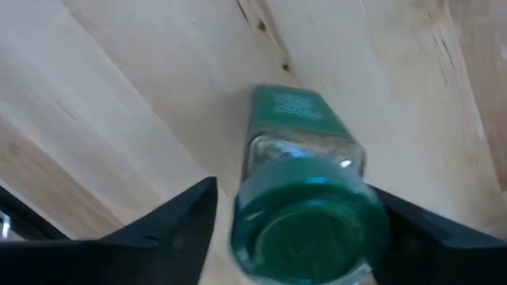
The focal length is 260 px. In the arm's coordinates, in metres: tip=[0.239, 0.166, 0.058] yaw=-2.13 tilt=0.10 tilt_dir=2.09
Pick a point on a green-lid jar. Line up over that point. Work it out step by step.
Green-lid jar: at (304, 214)
Going straight down, the gripper lands at: (283, 186)
Offset right in the picture ≈ 0.004 m
Offset up in the picture ≈ 0.019 m, after correcting for the viewing angle (in raw pixels, the point is below the landing spot)
Picture right, in the arm's axes = (cos(yaw), sin(yaw)) = (cos(-2.13), sin(-2.13)) = (-0.531, -0.848)
Picture up, in the arm's axes = (-sin(yaw), cos(yaw)) = (0.848, -0.531)
Move = offset right · picture right + offset up · picture up = 0.004 · (-0.531, -0.848) + 0.019 · (0.848, -0.531) = (0.014, -0.013) m
Target = tip + move = (0.239, 0.166) + (0.014, -0.013) = (0.253, 0.153) m
Distance to move = √(0.014² + (-0.013)²) = 0.019 m
Lined up already (within 0.02 m)? 0.019 < 0.02, so yes
